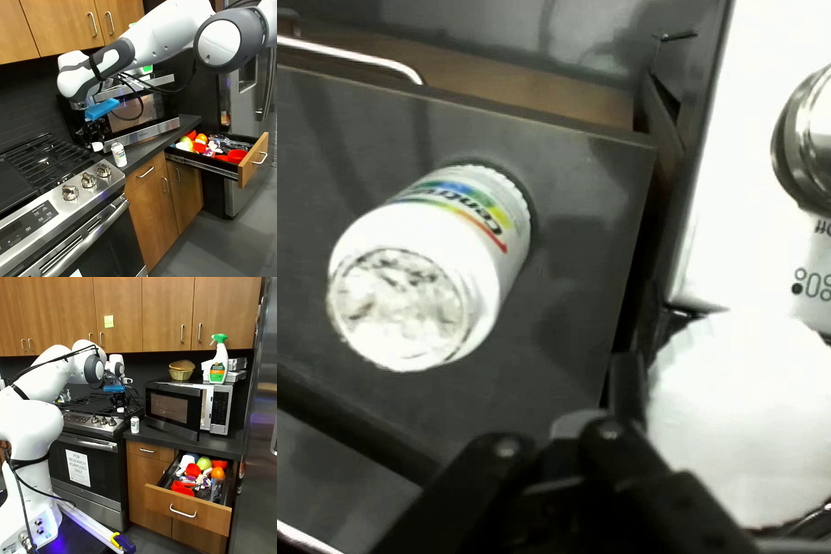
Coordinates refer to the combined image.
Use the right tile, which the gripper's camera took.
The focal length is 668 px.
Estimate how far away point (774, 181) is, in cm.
21.6
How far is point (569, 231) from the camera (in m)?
0.292
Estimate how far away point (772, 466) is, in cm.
15.8
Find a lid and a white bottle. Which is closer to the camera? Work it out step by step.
Lid: at (751, 427), depth ≈ 15.8 cm
White bottle: at (418, 274), depth ≈ 19.4 cm
Depths: 15.8 < 19.4
Closer: lid
